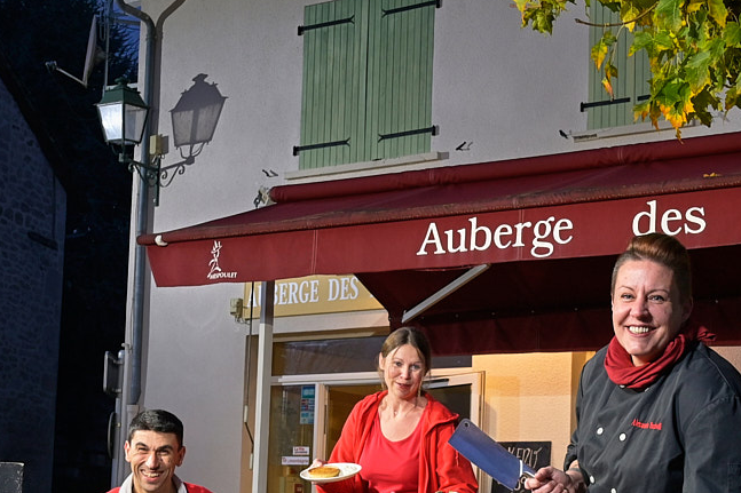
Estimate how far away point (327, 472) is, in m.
5.453
